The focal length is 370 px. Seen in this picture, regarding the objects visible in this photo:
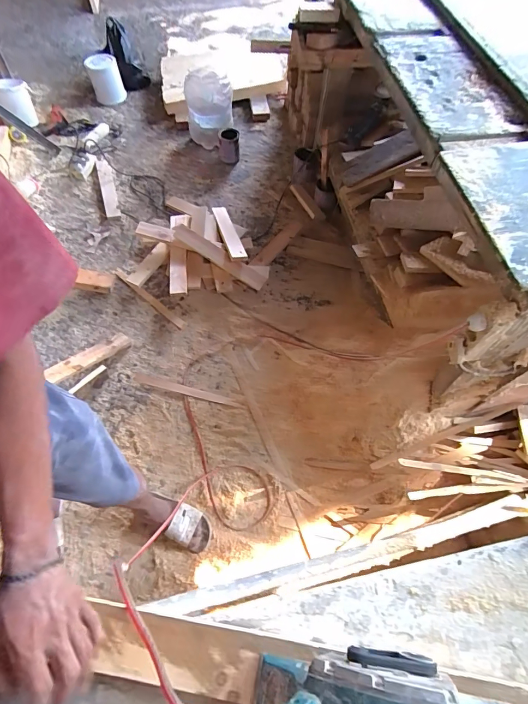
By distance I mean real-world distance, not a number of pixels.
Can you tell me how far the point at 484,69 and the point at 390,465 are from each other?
114.5 centimetres

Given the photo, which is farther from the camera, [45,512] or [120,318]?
[120,318]

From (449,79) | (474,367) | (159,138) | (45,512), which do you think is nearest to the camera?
(45,512)

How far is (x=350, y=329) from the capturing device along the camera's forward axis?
137.3 cm

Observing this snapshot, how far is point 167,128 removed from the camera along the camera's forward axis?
2144mm

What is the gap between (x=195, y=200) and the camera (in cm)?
189.7

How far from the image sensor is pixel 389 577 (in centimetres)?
49.2

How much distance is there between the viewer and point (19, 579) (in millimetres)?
408

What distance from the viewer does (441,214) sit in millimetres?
1234

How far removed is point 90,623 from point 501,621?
49.0 cm

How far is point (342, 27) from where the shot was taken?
1.322 meters

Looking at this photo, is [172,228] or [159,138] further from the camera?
[159,138]

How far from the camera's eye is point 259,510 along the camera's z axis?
3.915 feet

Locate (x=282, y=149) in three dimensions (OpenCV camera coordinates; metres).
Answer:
(0.099, -1.098, 2.028)

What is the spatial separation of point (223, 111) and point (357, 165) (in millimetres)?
1032

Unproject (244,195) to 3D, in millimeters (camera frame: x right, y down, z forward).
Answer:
(-102, -803, 1916)

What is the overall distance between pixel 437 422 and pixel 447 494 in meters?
0.203

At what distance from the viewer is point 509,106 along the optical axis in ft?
3.101

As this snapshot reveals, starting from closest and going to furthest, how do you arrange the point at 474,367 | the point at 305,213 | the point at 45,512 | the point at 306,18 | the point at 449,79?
the point at 45,512, the point at 474,367, the point at 449,79, the point at 306,18, the point at 305,213

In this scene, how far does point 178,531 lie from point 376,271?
1085 mm

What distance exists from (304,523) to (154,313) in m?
0.983

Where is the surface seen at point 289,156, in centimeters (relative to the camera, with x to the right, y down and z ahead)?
(13.3, -102.7, 196.1)

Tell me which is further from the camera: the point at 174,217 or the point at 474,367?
the point at 174,217
